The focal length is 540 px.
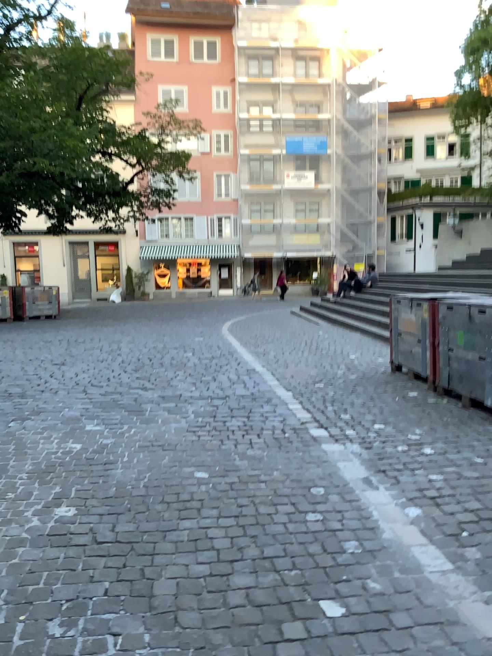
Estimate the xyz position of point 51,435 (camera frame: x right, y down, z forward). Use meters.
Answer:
(-1.42, 0.84, 4.00)

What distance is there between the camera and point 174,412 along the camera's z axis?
15.5ft

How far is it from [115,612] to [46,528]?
0.79 meters

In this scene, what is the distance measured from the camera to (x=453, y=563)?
93.0 inches

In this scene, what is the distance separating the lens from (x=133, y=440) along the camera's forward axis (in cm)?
397

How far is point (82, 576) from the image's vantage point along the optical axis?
2.25 metres

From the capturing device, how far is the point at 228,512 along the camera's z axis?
112 inches

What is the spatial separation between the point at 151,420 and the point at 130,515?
171 cm

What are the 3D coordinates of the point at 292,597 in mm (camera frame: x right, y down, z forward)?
(184, 1079, 2127)

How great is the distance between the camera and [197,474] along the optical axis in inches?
132

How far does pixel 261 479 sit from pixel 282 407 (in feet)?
5.19

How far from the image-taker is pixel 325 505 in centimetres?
294

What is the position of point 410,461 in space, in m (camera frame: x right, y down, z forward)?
(1.08, 0.92, 3.55)

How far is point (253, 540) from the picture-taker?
8.37 feet

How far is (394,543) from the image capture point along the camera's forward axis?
2529mm

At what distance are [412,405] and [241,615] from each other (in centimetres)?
315

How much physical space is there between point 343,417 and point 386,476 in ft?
4.04

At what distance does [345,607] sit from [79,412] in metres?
3.13
